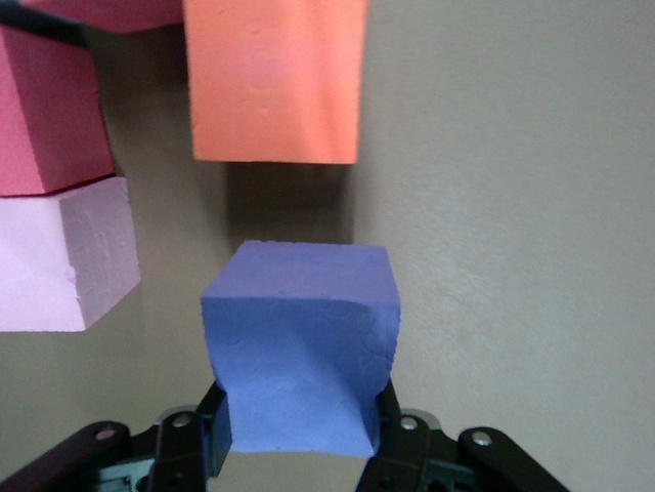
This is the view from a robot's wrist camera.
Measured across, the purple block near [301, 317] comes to 5.9 centimetres.
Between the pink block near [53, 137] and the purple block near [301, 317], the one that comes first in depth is the purple block.
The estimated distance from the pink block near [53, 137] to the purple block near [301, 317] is 13.3 centimetres.
